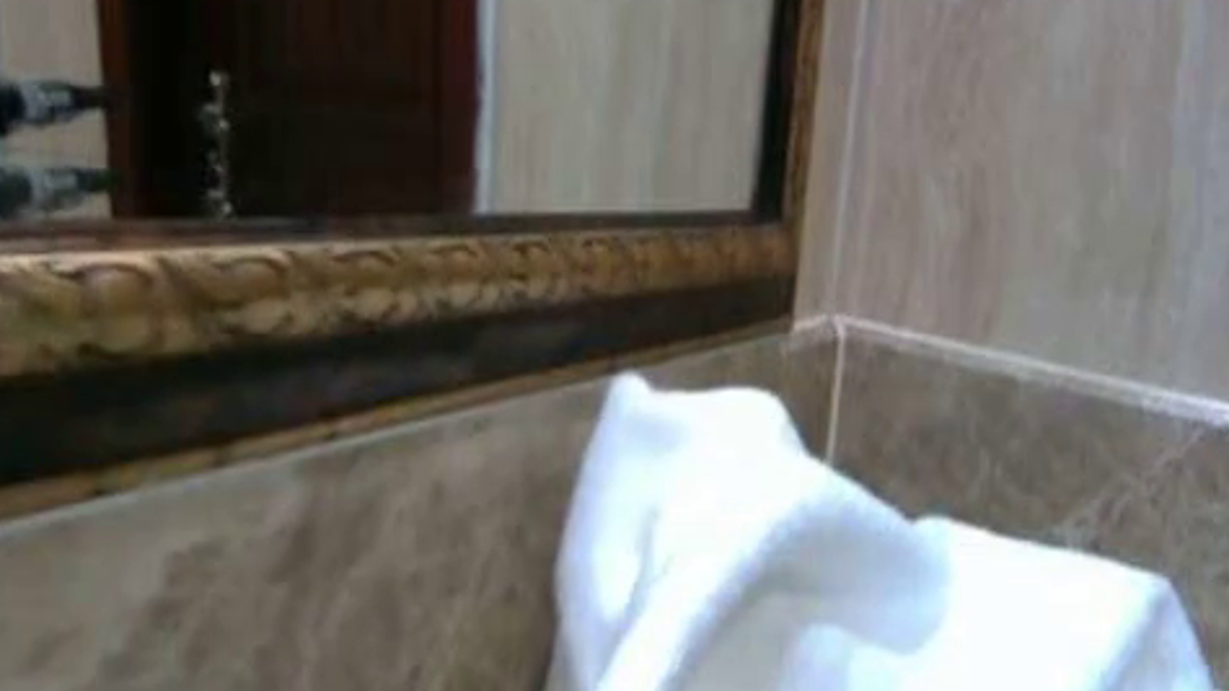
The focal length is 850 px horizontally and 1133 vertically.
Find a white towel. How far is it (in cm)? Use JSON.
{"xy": [751, 606], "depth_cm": 26.8}
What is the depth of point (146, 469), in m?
0.235
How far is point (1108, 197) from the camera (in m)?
0.497
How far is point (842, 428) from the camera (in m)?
0.598
